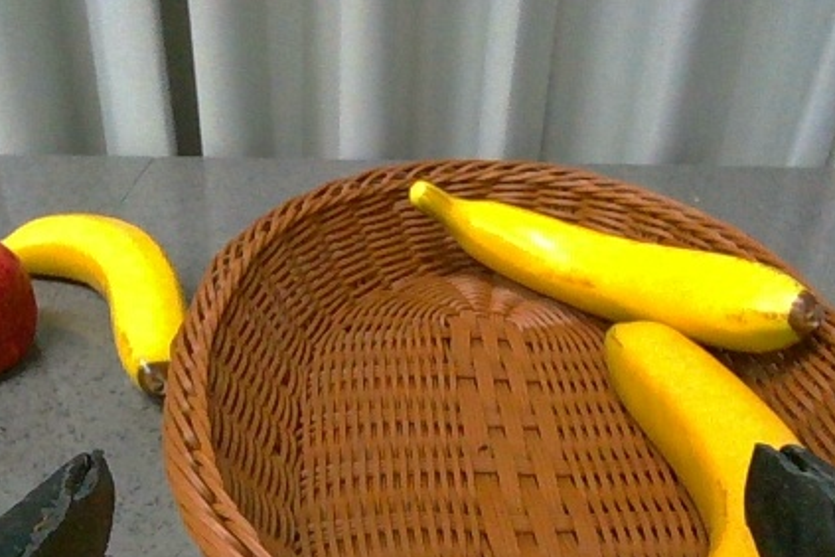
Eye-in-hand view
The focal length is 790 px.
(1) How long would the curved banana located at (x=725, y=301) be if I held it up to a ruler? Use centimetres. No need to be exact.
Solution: 18 cm end to end.
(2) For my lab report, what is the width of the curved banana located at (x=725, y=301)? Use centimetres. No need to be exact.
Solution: That'd be about 4 cm.
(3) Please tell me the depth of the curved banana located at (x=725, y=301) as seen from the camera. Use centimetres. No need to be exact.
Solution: It's 32 cm away.
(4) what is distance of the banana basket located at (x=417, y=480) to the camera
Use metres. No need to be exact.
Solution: Somewhere near 0.30 m.
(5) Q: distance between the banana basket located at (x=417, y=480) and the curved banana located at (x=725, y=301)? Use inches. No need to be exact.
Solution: ~6 in
